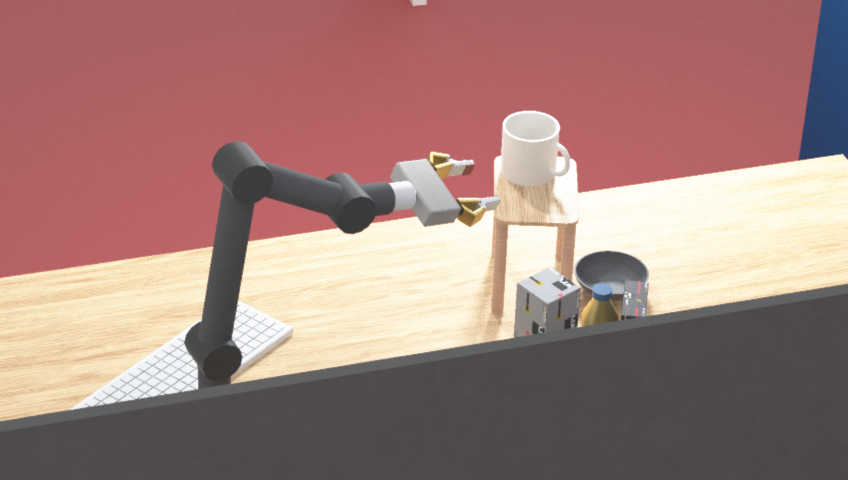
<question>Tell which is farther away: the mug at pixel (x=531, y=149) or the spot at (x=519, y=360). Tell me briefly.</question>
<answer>That would be the mug at pixel (x=531, y=149).</answer>
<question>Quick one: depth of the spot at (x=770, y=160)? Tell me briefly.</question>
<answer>The depth is 5.8 m.</answer>
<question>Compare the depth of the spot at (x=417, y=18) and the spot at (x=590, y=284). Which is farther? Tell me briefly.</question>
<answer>The spot at (x=417, y=18) is more distant.</answer>
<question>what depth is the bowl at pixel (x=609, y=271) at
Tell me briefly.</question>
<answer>It's 3.7 m away.</answer>
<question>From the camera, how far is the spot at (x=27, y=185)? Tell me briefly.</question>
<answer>I'd estimate 5.6 m.</answer>
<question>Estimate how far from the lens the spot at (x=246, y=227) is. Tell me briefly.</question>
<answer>I'd estimate 3.1 m.</answer>
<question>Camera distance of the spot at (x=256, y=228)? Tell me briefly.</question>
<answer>Maybe 5.5 m.</answer>
